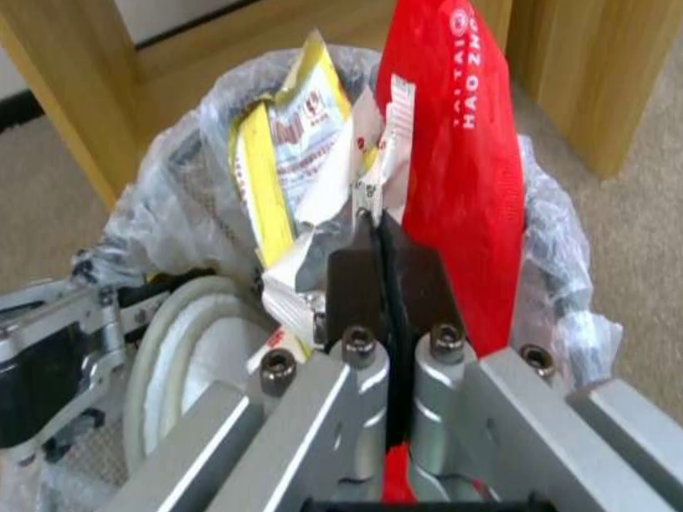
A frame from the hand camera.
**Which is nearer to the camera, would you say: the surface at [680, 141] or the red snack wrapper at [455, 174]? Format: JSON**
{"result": "red snack wrapper at [455, 174]"}

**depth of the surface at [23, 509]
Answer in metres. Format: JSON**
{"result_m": 0.152}

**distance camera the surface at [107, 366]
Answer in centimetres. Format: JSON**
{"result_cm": 17.0}

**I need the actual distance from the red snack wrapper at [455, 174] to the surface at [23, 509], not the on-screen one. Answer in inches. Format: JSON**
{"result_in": 7.3}

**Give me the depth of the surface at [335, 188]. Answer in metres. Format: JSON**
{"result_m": 0.157}

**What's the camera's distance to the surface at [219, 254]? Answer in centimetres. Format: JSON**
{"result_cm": 21.3}

